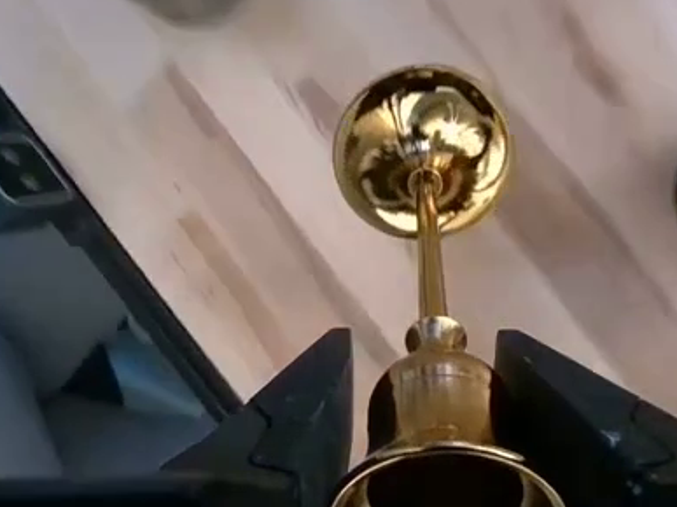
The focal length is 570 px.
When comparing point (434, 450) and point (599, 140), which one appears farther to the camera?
point (599, 140)

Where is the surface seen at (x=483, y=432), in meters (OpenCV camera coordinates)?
(0.020, 0.025, 0.076)

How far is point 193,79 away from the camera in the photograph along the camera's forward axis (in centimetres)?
32.1

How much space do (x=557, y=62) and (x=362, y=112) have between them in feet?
0.431

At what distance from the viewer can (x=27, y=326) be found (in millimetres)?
568

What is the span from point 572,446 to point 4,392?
0.583 metres

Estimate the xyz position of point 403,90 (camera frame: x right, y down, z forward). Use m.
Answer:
(0.023, -0.057, 0.195)

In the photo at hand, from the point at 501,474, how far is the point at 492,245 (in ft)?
0.754

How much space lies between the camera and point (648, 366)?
11.26 inches

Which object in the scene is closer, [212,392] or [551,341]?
[551,341]

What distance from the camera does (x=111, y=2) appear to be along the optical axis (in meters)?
0.325

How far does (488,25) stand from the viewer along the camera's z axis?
0.279m

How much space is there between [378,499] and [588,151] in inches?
9.73

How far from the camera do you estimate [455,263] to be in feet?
0.990

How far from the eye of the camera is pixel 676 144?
266 millimetres

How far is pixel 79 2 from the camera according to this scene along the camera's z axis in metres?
0.330

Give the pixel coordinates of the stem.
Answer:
(429, 263)
